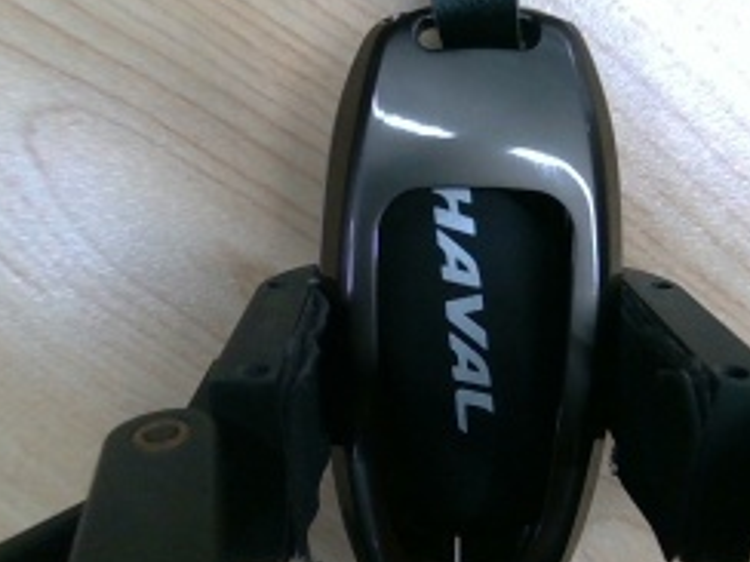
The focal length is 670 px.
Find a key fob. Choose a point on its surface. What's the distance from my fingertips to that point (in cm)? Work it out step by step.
Where the fingertips would meet: at (457, 317), depth ≈ 11.2 cm
Key fob: at (471, 201), depth ≈ 7.8 cm
Forward = object depth − fingertip depth = 7.8 − 11.2 = -3.4 cm
Right of the fingertips ≈ -0.1 cm
Down from the fingertips ≈ -1.6 cm
Total distance = √(forward² + right² + down²) = √((-3.4)² + (-0.1)² + (-1.6)²) = 3.8 cm
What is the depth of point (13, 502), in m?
0.130
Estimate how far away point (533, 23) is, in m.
0.077
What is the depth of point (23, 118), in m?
0.112
